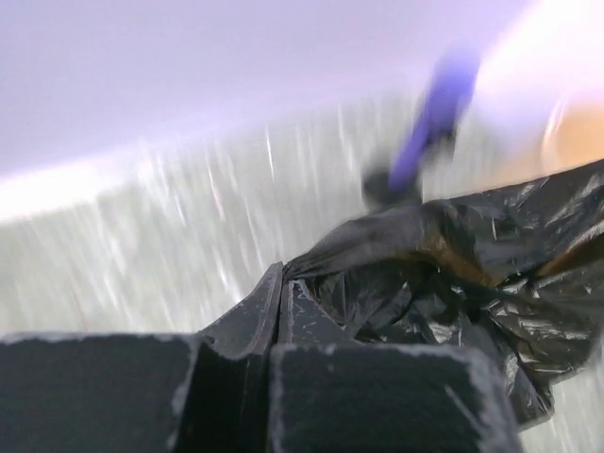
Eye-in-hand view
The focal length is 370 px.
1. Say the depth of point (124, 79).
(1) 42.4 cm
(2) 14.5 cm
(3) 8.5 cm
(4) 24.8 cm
(1) 42.4 cm
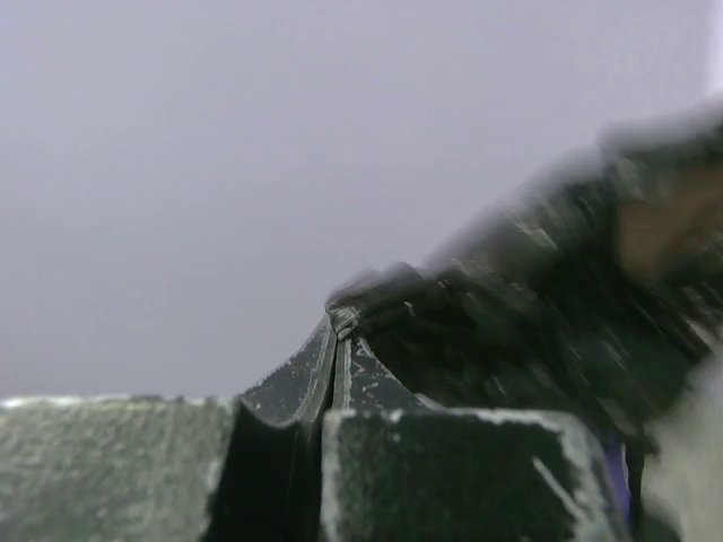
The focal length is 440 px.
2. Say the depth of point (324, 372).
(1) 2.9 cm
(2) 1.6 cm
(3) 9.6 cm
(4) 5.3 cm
(3) 9.6 cm
